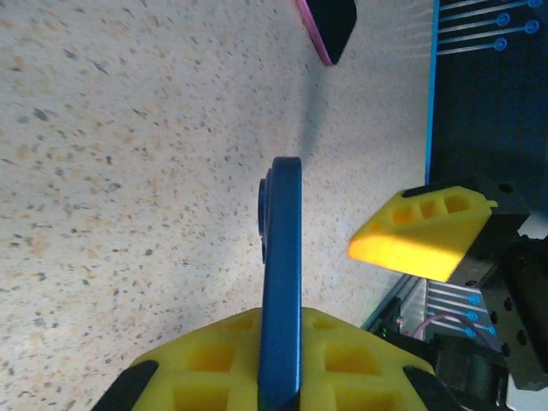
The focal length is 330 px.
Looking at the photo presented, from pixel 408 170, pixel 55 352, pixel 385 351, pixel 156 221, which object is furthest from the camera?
pixel 408 170

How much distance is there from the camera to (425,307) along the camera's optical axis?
710 millimetres

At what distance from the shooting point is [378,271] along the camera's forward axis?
17.58 inches

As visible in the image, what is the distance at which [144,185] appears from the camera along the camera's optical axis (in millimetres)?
158

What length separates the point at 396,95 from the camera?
428 millimetres

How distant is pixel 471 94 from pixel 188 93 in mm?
588

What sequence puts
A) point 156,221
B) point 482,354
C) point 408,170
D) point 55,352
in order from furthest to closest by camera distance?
point 408,170
point 482,354
point 156,221
point 55,352

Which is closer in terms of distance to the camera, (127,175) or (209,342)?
(209,342)

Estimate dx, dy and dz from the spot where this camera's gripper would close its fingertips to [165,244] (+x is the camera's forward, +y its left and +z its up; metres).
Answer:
(0.078, 0.057, 0.014)

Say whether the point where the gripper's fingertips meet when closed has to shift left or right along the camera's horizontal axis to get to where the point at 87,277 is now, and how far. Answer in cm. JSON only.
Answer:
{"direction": "left", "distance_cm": 8.1}

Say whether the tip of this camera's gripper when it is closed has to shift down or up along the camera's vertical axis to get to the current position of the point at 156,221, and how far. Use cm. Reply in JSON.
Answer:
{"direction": "up", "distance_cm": 2.6}

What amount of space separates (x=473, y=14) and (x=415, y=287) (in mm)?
490

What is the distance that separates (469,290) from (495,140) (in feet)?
0.959

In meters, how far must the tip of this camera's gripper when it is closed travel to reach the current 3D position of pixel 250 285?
0.140

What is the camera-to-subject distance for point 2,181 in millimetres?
114

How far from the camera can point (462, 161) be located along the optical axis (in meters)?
0.615

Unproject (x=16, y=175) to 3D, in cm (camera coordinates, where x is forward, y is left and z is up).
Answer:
(11.7, 9.1, 1.0)

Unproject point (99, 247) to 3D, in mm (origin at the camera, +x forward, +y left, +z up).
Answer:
(144, 76, -19)

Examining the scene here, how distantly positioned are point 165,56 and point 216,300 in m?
0.138

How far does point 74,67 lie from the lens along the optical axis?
0.421 ft

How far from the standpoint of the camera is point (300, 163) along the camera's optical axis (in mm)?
85

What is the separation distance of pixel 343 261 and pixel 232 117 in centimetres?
21.2

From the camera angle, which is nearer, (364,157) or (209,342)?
(209,342)

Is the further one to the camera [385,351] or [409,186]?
[409,186]

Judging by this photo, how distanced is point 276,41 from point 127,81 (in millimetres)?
117

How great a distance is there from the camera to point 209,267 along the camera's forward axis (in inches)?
7.75

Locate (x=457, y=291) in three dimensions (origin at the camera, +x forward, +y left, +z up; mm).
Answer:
(668, -371, -175)
